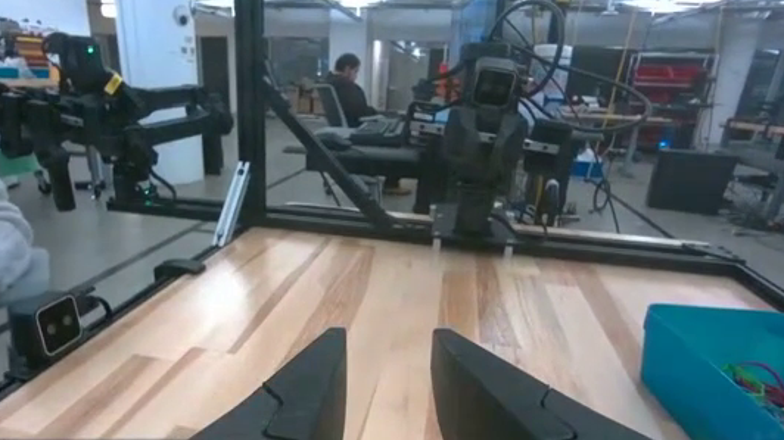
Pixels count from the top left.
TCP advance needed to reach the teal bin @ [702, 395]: 189 millimeters.
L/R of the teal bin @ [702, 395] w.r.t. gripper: Right.
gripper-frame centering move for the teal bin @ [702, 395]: Right 246 millimeters / down 151 millimeters.
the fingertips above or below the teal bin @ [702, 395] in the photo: Above.
